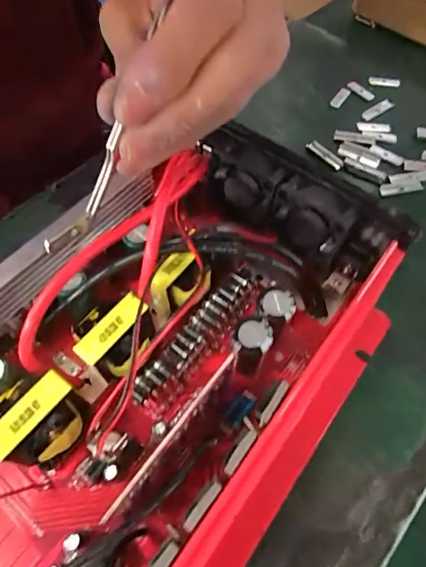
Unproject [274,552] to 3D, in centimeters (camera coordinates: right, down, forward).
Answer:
(2.6, 11.3, 16.6)

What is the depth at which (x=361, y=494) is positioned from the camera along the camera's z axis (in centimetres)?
17.4

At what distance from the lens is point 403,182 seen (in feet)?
0.89

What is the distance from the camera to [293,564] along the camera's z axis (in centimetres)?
16.1

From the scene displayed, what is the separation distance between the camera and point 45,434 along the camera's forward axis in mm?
149

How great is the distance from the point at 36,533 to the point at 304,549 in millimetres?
109

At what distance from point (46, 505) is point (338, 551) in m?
0.12

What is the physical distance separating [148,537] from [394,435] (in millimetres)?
120

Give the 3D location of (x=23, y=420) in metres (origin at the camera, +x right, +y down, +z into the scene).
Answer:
(-0.071, 0.051, 0.148)

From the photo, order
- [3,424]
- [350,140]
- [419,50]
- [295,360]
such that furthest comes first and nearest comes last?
[419,50]
[350,140]
[295,360]
[3,424]

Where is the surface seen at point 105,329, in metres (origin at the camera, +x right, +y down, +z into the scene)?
(-0.045, 0.020, 0.166)

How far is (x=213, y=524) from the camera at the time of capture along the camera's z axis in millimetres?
126

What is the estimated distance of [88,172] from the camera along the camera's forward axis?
277mm

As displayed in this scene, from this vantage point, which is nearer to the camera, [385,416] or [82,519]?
[82,519]

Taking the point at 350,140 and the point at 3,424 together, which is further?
the point at 350,140

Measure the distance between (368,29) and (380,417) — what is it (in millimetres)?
368

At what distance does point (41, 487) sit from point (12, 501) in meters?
0.01

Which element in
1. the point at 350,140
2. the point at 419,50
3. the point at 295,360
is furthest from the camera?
the point at 419,50

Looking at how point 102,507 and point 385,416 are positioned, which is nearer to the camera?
point 102,507

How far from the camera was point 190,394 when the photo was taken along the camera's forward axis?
18.3 cm

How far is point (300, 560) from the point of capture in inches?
6.39

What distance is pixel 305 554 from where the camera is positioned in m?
0.16
